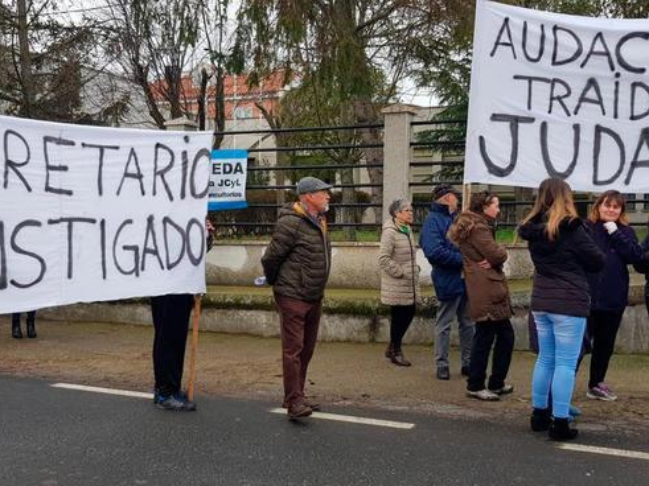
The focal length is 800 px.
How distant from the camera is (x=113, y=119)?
1915 cm

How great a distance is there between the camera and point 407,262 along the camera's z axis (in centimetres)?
765

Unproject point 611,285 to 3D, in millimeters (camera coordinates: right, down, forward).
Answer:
(2154, 323, 6081)

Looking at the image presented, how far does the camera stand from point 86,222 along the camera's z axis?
17.5 feet

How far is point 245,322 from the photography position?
31.4 ft

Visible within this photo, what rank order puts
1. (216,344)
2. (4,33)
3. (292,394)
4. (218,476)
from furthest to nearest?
1. (4,33)
2. (216,344)
3. (292,394)
4. (218,476)

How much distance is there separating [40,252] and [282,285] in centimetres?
167

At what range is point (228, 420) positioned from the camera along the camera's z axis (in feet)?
18.7

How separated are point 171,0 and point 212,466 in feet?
58.4

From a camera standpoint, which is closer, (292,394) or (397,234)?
(292,394)

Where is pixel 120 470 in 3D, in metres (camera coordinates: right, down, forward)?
(-1.16, 1.30, 4.54)

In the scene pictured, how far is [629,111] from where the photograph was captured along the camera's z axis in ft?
19.7

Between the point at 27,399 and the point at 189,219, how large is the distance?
198 centimetres

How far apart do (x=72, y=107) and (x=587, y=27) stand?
48.3 ft

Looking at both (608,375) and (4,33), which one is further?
(4,33)

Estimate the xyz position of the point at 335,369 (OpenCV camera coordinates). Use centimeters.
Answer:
(10, 120, 763)

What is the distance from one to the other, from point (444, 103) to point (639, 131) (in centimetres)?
1823

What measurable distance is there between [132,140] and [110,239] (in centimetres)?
75

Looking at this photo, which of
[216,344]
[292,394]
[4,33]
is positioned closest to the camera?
[292,394]

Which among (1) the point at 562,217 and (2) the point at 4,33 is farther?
(2) the point at 4,33

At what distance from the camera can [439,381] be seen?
23.2ft

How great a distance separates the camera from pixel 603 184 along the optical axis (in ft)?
19.5

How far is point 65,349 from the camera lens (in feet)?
28.5
